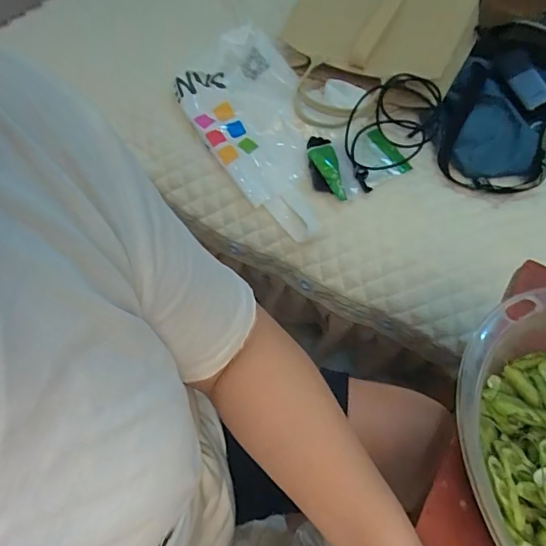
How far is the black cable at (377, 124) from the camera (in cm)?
79.7
